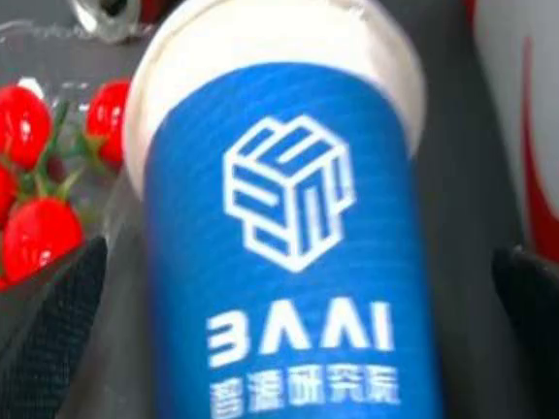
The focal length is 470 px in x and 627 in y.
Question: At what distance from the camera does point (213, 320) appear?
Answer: About 8.8 cm.

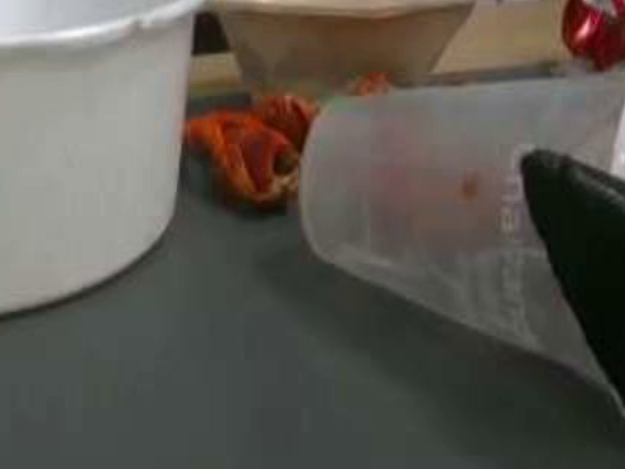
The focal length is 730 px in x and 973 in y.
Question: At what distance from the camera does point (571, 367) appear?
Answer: About 25.9 cm.

